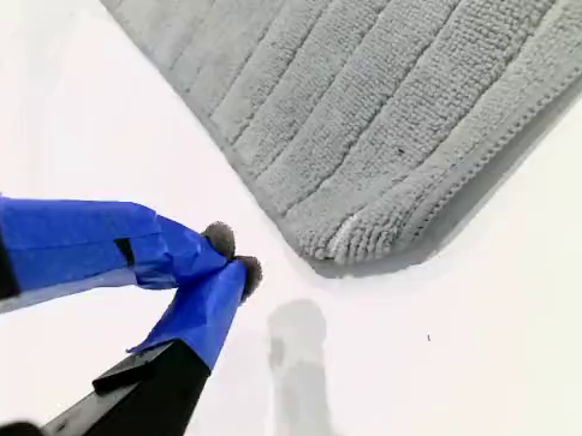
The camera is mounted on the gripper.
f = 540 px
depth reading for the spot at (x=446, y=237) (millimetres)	133
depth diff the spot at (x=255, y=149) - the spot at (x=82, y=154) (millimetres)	-112
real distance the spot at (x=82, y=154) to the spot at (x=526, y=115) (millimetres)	251
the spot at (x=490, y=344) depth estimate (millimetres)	119
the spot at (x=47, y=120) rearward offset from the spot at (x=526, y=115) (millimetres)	240
